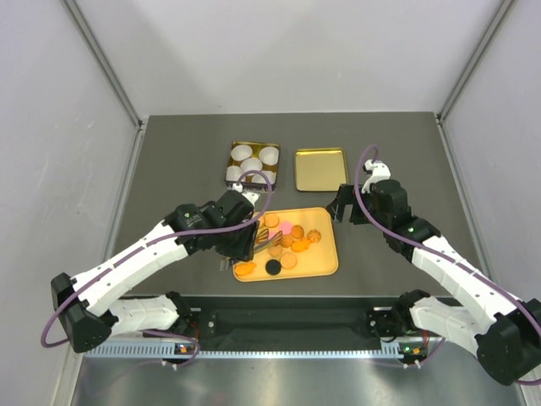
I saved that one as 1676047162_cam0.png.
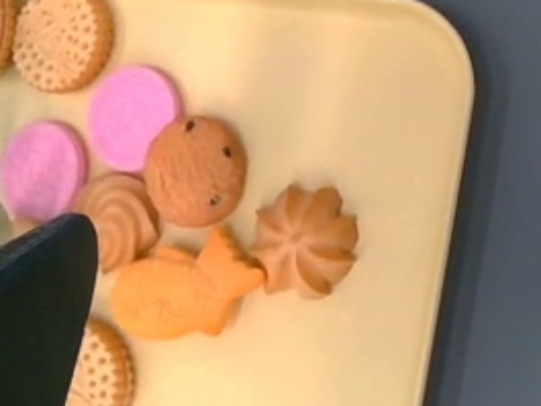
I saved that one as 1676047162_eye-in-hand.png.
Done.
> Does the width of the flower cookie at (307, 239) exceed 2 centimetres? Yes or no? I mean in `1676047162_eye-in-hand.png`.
yes
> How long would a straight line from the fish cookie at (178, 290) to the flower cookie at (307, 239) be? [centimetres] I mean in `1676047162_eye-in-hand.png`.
5.6 centimetres
